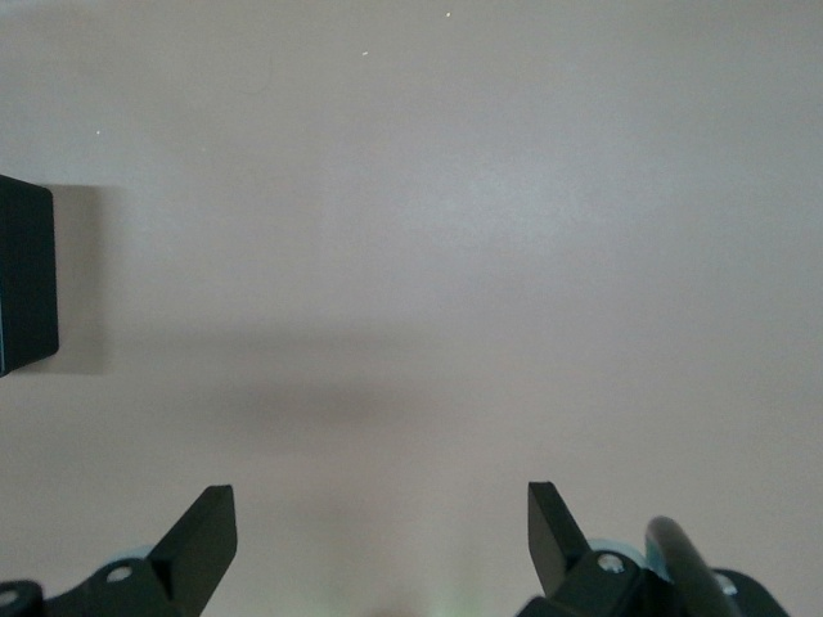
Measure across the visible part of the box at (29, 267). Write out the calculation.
Physical span ≈ 22.2 cm
Edge pixels: (29, 184), (29, 364)
Apparent span = 364 − 184 = 180 px
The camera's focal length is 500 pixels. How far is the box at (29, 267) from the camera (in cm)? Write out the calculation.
Distance from the camera = focal length × physical span / apparent span = 500 × 22.2 / 180 = 61.7 cm
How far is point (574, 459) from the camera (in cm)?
68.5
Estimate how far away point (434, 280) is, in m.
0.661
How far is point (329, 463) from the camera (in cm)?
69.2
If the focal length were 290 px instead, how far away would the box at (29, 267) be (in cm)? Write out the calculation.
Distance from the camera = focal length × physical span / apparent span = 290 × 22.2 / 180 = 35.8 cm
